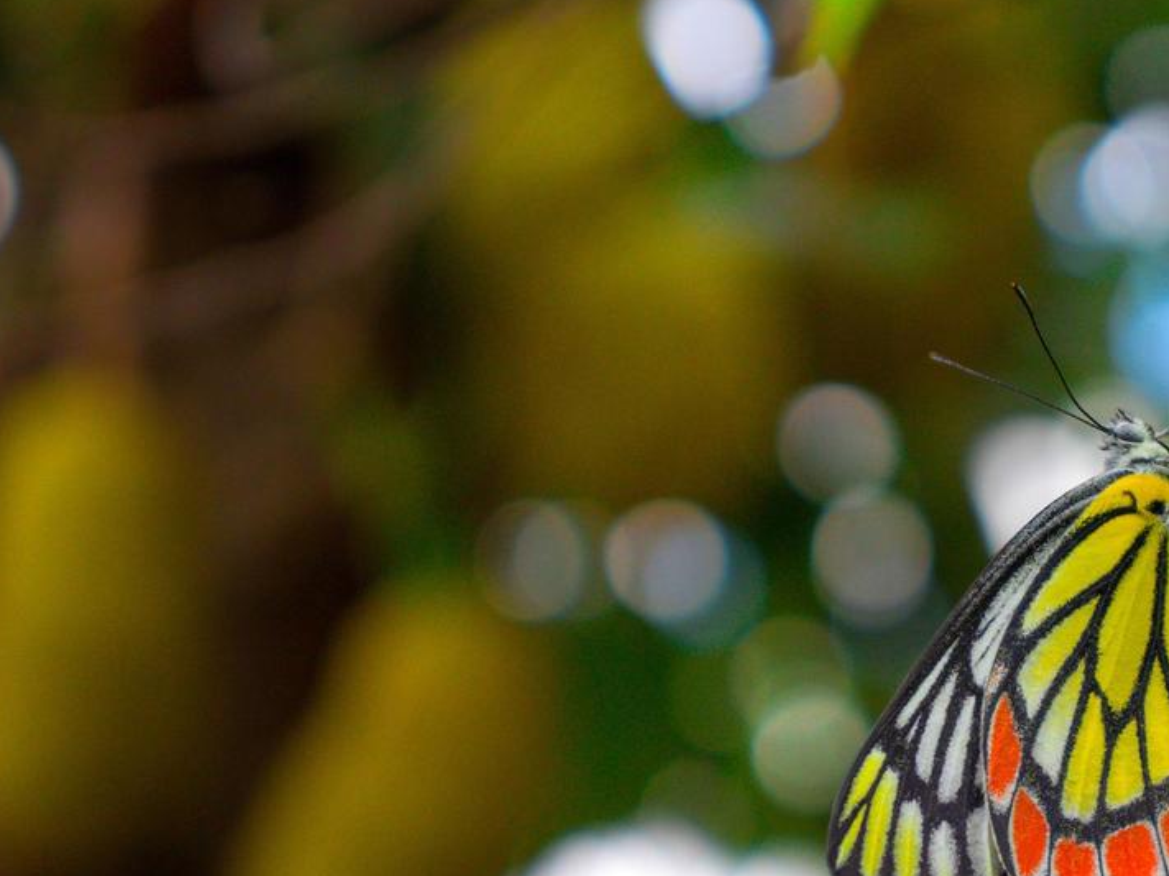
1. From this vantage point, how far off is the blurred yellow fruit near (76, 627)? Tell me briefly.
Roughly 1.90 m.
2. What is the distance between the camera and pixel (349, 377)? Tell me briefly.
Close to 1.97 m.
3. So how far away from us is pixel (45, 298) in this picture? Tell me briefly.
Depth: 2.02 m.
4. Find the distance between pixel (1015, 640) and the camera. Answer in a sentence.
It's 1.07 m away.
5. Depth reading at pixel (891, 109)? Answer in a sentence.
I'd estimate 1.98 m.
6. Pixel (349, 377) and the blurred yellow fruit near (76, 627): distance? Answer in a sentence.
My estimate is 0.22 m.
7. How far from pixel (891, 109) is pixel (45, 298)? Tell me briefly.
0.54 m or so.
